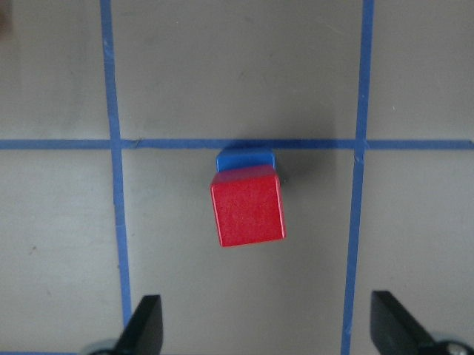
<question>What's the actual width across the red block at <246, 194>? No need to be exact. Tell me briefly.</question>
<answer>Maybe 5 centimetres.</answer>
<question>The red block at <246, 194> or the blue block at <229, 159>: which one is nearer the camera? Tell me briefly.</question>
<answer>The closer one is the red block.</answer>
